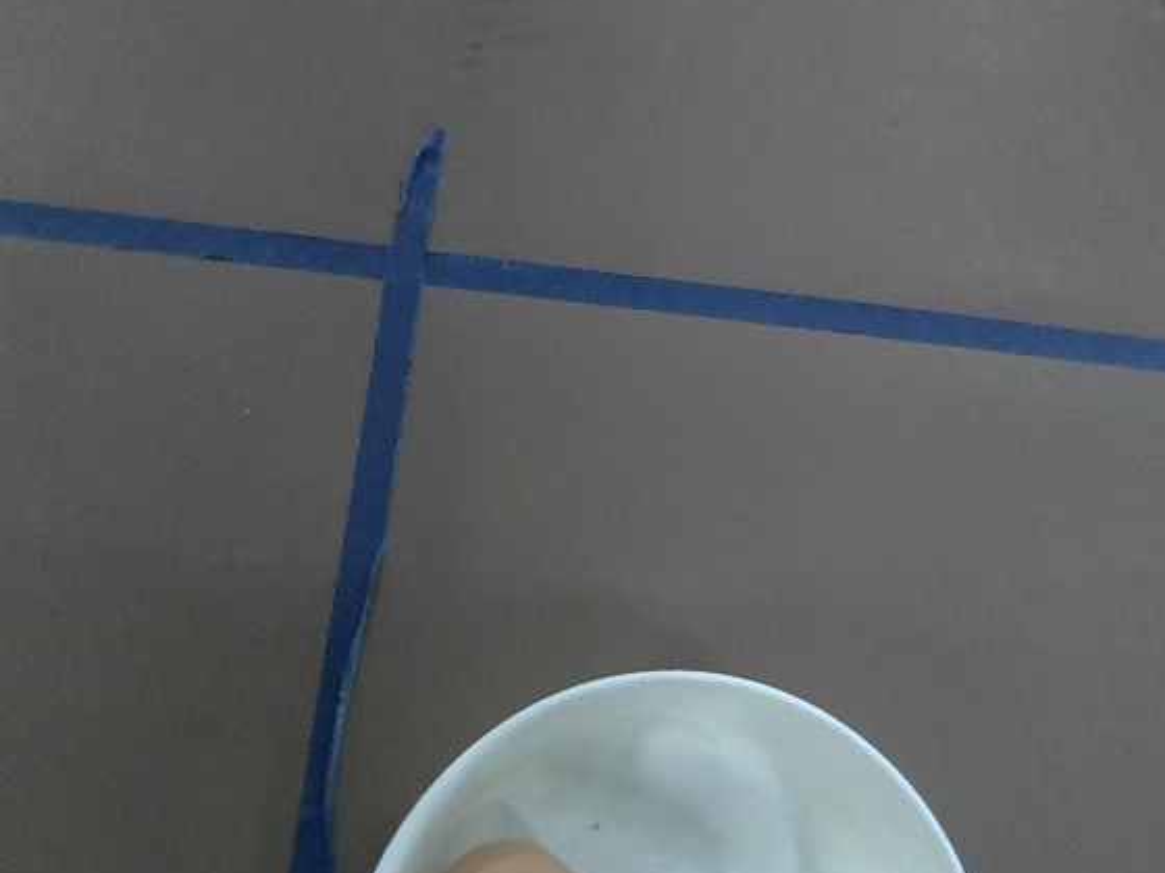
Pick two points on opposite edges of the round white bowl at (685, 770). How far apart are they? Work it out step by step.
Real span ≈ 10.2 cm
Edges: (410, 812), (930, 812)
Span in pixels = 930 - 410 = 520 px
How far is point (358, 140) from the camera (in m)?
0.263
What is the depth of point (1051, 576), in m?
0.257
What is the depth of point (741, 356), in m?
0.261
